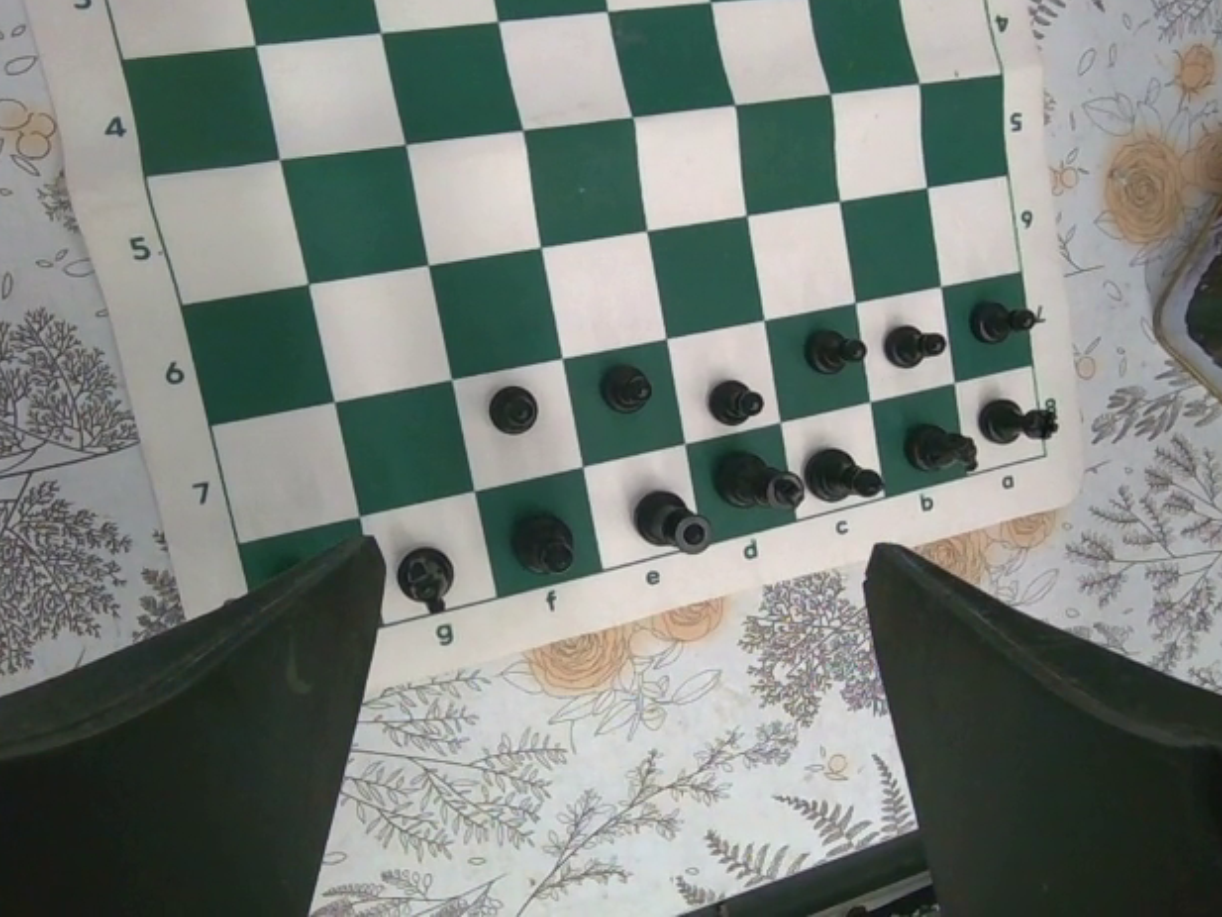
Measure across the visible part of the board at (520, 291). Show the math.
Real size: about 33.0 cm
Opposite edges: (118, 335), (1052, 235)
Size in the image = sqrt((1052 - 118)^2 + (335 - 235)^2) = 939 px
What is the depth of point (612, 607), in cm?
29.6
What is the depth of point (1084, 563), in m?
0.352
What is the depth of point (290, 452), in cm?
26.4
